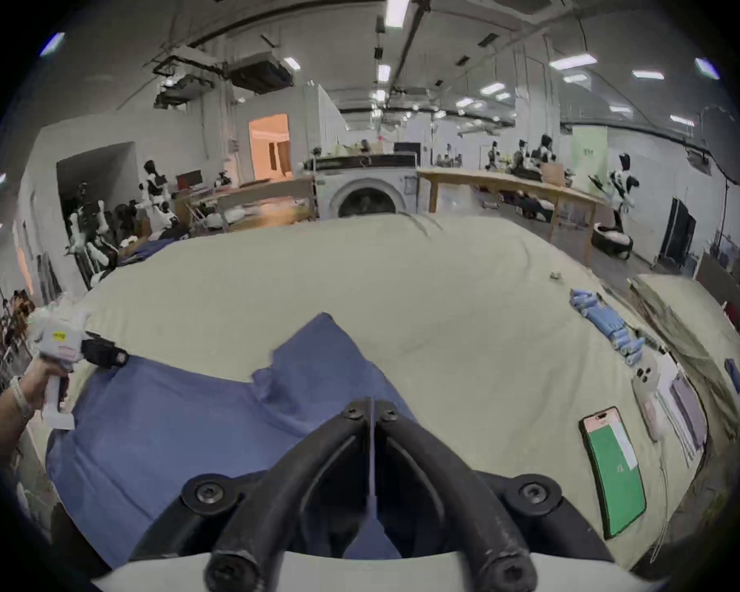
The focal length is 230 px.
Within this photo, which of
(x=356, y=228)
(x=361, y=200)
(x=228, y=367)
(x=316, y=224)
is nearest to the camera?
(x=228, y=367)

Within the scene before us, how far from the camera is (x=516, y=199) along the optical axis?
137.66 inches

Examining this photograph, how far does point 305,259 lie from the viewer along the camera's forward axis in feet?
1.85

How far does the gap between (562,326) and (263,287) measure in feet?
1.92

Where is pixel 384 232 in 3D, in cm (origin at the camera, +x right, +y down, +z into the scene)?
(4.5, -19.9, 70.8)

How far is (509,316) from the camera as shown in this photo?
34.4 centimetres

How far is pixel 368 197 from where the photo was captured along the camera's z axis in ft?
4.25

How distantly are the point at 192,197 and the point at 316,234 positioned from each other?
4443 millimetres

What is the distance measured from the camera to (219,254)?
66.8cm

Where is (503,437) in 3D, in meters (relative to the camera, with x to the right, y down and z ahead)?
(0.136, 0.145, 0.182)

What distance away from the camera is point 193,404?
0.20m

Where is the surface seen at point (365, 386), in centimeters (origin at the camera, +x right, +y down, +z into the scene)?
(-0.5, 9.0, 21.8)

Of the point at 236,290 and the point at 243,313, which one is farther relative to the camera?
the point at 236,290

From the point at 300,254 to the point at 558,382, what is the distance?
617 mm

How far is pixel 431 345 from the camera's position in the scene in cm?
30.4

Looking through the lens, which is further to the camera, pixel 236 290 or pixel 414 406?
pixel 236 290

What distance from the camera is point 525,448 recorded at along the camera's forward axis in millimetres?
165

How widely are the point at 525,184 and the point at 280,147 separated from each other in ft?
20.06

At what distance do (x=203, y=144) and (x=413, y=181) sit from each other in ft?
20.05

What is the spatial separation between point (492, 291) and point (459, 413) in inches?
10.78

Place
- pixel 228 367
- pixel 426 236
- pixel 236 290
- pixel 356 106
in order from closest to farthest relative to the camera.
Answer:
1. pixel 228 367
2. pixel 236 290
3. pixel 426 236
4. pixel 356 106

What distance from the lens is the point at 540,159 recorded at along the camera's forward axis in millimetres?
2644

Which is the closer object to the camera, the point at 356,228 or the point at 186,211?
the point at 356,228
